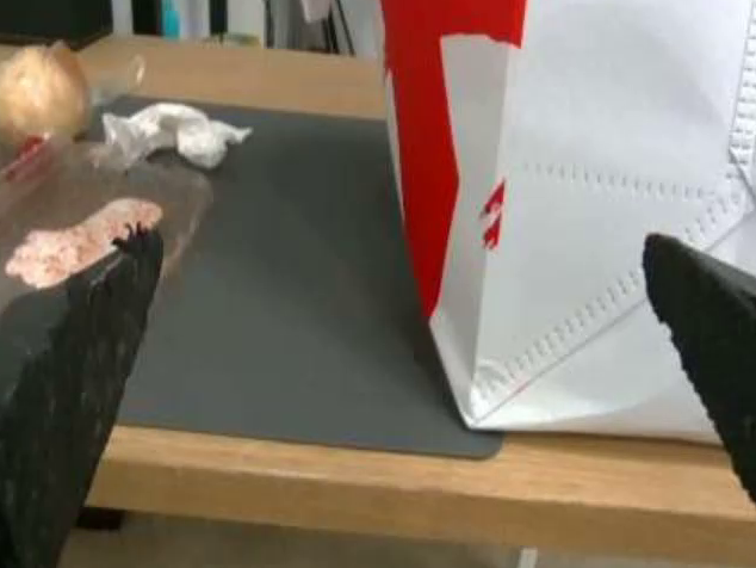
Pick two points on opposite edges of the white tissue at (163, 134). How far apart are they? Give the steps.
True span ≈ 12.3 cm
Edges: (104, 132), (245, 138)
Span in pixels = √((245 − 104)² + (138 − 132)²) = 141 px
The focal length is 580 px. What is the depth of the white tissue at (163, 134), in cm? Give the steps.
Depth = focal length × true span / span in pixels = 580 × 12.3 / 141 = 50.6 cm
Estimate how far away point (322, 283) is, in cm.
35.9
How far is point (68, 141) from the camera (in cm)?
43.3
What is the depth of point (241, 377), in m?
0.287
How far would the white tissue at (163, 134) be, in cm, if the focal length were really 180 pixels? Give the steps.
Depth = focal length × true span / span in pixels = 180 × 12.3 / 141 = 15.7 cm
